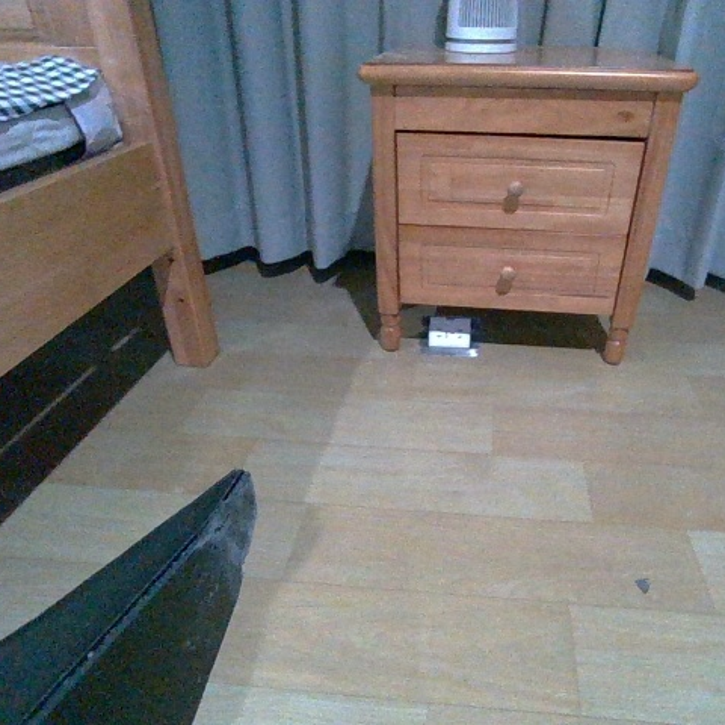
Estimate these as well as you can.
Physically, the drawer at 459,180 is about 14 inches in length.
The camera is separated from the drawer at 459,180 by 37 inches.
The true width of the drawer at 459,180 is 5 inches.
